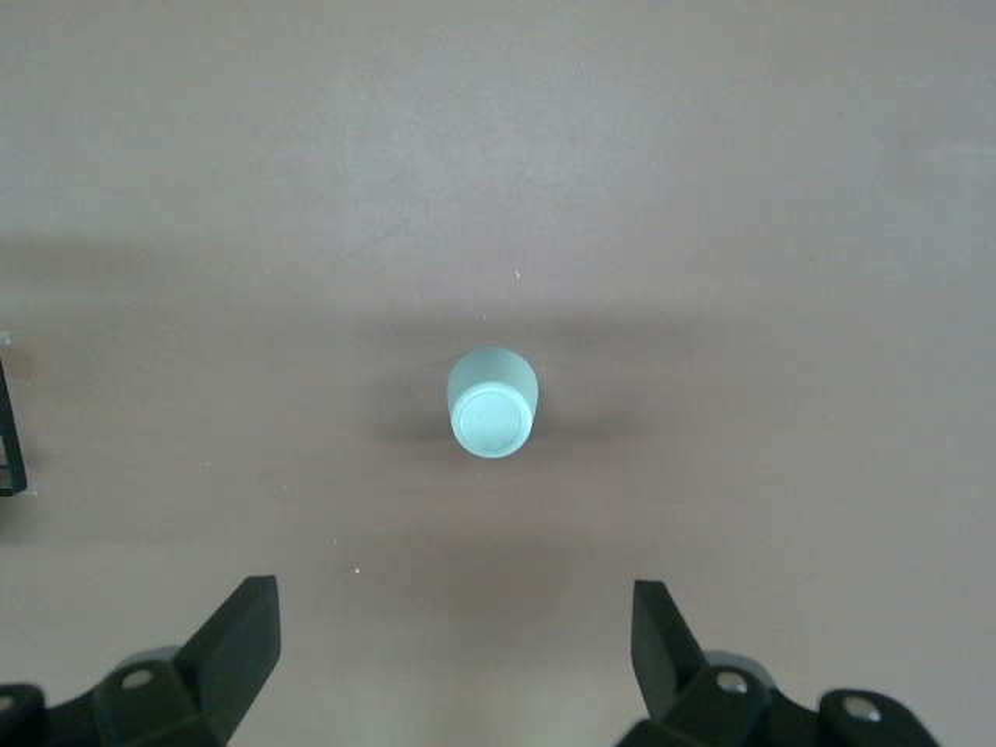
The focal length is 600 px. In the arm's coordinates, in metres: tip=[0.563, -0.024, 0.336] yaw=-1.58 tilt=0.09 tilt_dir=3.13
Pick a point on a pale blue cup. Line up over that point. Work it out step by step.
Pale blue cup: at (492, 389)
Where the gripper would land: (482, 385)
Offset right in the image ~ 0.007 m
Offset up in the image ~ -0.002 m
Image right, in the arm's axes = (cos(yaw), sin(yaw)) = (cos(-1.58), sin(-1.58)) = (-0.009, -1.000)
Image up, in the arm's axes = (-sin(yaw), cos(yaw)) = (1.000, -0.009)
Move = offset right * image right + offset up * image up = 0.007 * (-0.009, -1.000) + (-0.002) * (1.000, -0.009) = (-0.002, -0.007) m
Target = tip + move = (0.563, -0.024) + (-0.002, -0.007) = (0.561, -0.031) m
Length of the move = sqrt((-0.002)**2 + (-0.007)**2) = 0.007 m
Lined up to begin with (within 0.02 m)? 0.007 < 0.02, so yes
